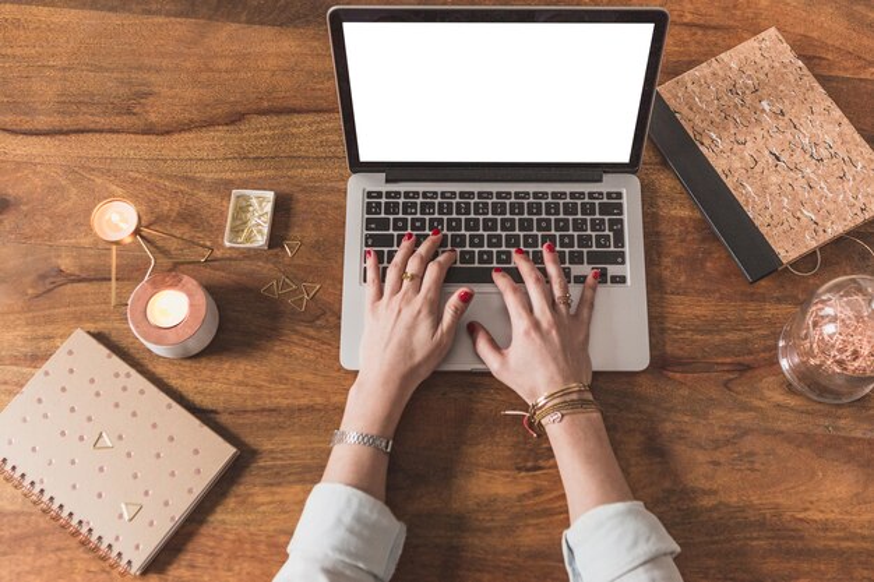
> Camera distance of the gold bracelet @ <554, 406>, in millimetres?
1108
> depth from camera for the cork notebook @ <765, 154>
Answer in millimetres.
1207
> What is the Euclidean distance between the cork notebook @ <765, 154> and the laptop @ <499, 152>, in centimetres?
28.1
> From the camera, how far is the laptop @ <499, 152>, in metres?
1.180
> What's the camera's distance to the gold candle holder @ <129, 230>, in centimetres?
114.5
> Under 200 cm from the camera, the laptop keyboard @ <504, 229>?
Yep
